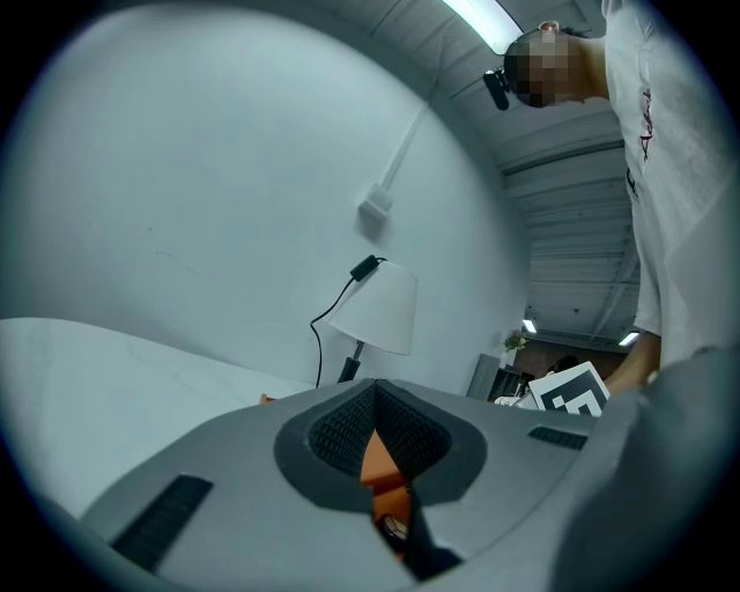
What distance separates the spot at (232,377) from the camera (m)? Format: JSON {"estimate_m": 0.306}
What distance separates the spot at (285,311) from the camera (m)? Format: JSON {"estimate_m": 0.418}
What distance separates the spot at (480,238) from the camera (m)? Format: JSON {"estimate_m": 0.904}
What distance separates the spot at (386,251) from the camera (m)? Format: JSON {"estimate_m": 0.567}
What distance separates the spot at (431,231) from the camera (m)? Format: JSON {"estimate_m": 0.677}
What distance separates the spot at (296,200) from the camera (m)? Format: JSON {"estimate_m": 0.413}
